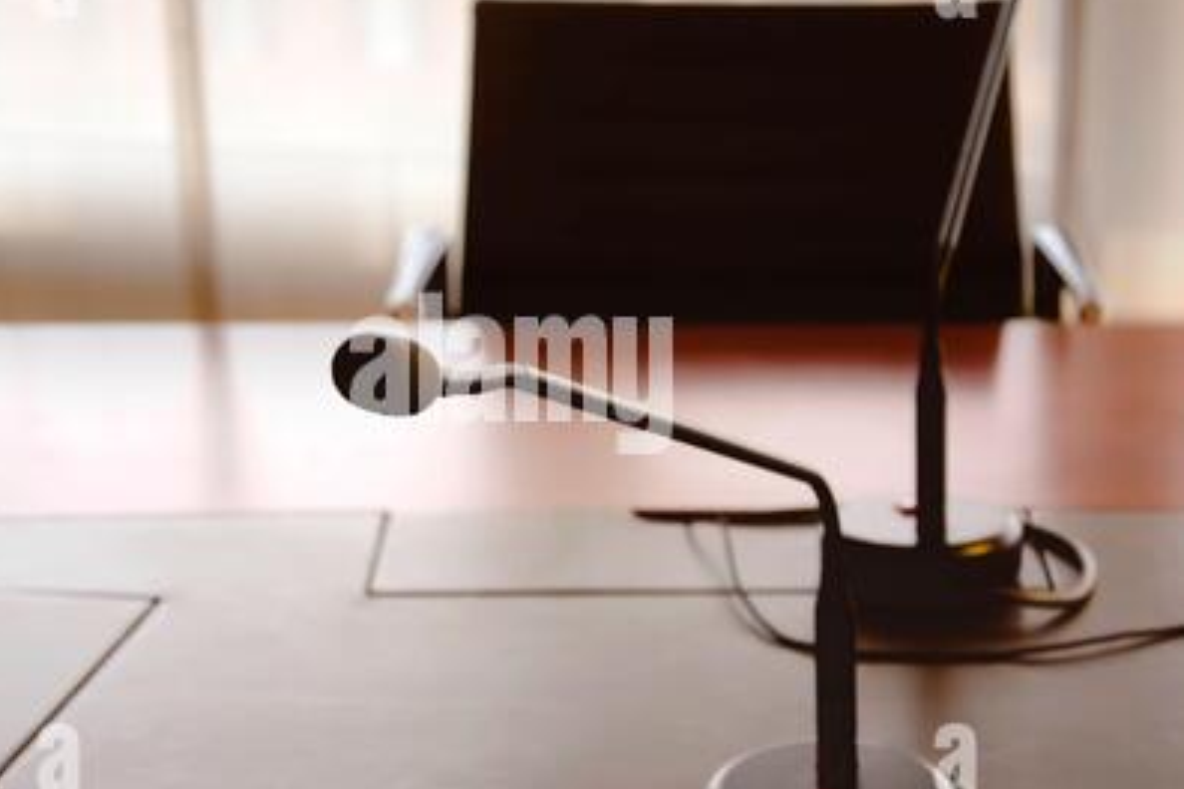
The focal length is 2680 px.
Q1. I want to know how far point x=58, y=515 is from the camera. Round it.
A1. 1.7 metres.

Q2. Give the depth of the gooseneck microphone arm near x=832, y=563 relative to the camera. Round it.
A2. 1.2 metres.

Q3. the chair armrest near x=1068, y=270 vs the microphone near x=835, y=656, which is further away
A3. The chair armrest.

Q4. How much distance lies between the gooseneck microphone arm near x=832, y=563 and the black chair near x=731, y=168, point to point? Round it.
A4. 1.3 metres.

Q5. Need the farther of the microphone head and the black chair from the camera.
A5. The black chair.

Q6. So how far away from us is point x=919, y=216 in this picture? Round it.
A6. 2.5 metres.

Q7. Give me the range from the camera to point x=1182, y=572. Round it.
A7. 1.5 metres.

Q8. Give me the depth of point x=575, y=97. Round it.
A8. 2.5 metres.

